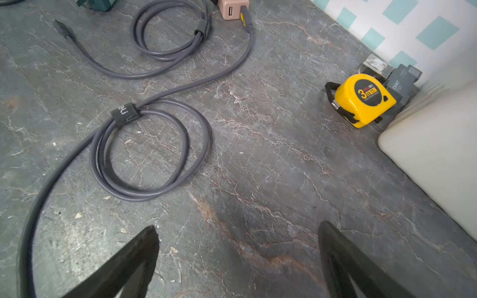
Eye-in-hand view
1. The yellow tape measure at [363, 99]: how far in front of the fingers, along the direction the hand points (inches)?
5.2 inches
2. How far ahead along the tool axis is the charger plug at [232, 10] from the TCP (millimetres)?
254 millimetres
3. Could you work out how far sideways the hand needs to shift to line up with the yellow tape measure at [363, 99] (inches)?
5.8 inches right
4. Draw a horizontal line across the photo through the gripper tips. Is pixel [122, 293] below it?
yes
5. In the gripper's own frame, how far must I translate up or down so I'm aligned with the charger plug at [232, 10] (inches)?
5.7 inches up
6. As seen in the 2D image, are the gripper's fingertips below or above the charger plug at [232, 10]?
below
